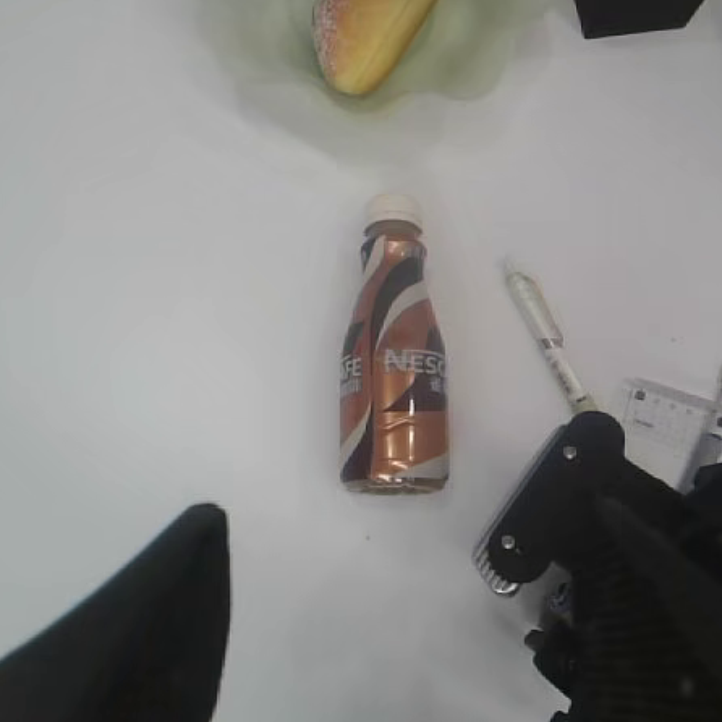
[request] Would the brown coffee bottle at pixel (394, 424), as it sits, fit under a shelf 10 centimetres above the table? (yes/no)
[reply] yes
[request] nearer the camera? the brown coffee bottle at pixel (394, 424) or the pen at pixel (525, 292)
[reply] the brown coffee bottle
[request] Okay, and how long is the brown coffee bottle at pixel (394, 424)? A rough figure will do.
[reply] 16 centimetres
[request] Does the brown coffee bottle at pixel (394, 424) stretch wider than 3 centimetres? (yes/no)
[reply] yes
